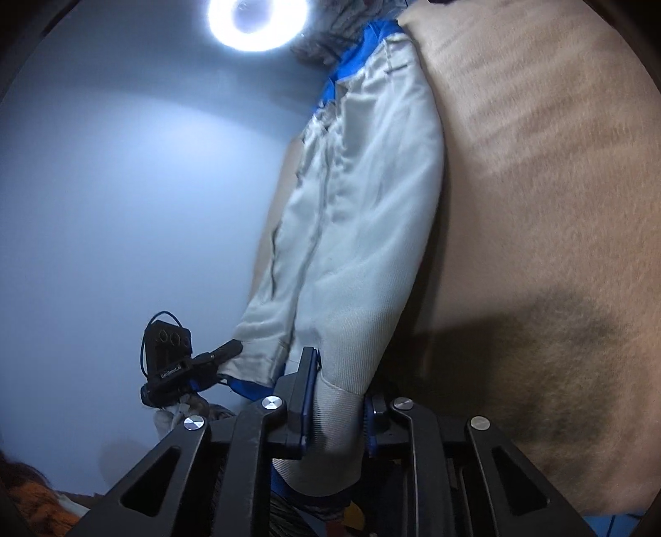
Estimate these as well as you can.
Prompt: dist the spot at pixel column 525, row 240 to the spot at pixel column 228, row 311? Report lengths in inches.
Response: 24.3 inches

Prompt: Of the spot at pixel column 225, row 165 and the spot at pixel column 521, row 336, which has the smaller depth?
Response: The spot at pixel column 521, row 336

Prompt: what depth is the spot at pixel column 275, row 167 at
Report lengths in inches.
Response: 29.4 inches

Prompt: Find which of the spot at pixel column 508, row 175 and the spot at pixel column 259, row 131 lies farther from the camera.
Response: The spot at pixel column 259, row 131

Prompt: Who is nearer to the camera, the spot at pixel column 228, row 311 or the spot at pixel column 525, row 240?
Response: The spot at pixel column 525, row 240

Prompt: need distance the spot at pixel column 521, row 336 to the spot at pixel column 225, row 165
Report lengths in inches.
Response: 30.6 inches

